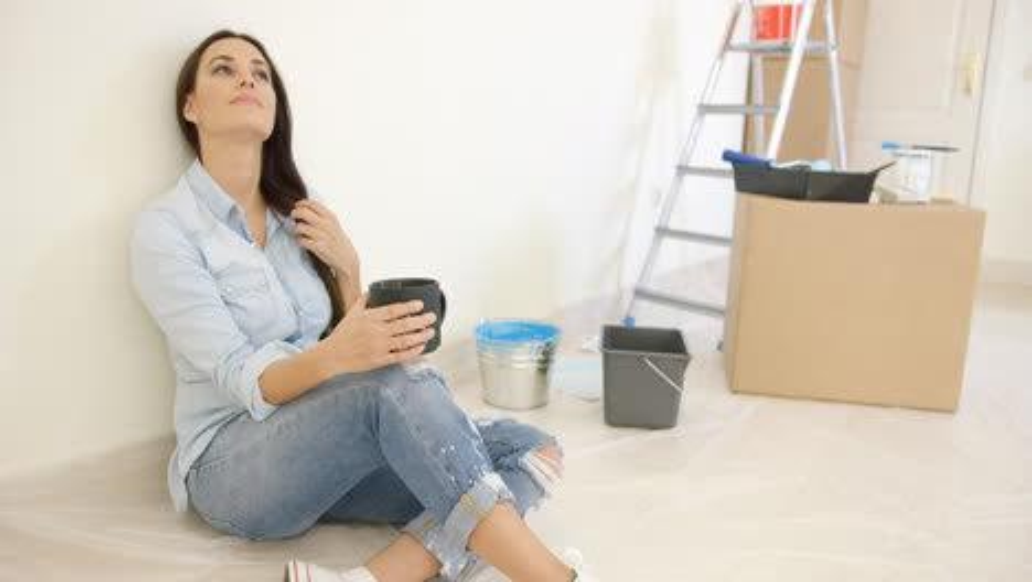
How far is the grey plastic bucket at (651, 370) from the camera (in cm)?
195.8
